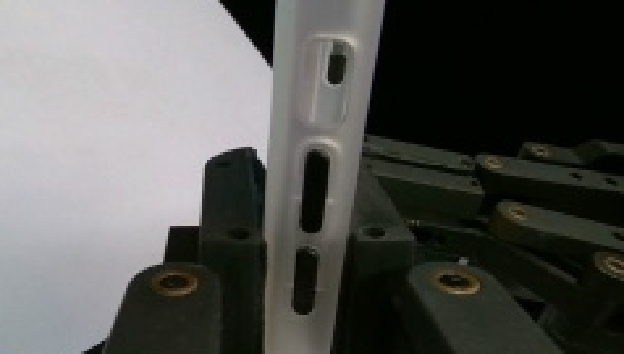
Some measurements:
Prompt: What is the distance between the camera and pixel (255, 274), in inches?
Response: Somewhere near 3.2 in.

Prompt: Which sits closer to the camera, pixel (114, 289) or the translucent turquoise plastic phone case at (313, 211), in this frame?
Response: That would be the translucent turquoise plastic phone case at (313, 211).

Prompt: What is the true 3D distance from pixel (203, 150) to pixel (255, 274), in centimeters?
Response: Just about 29.6 cm.

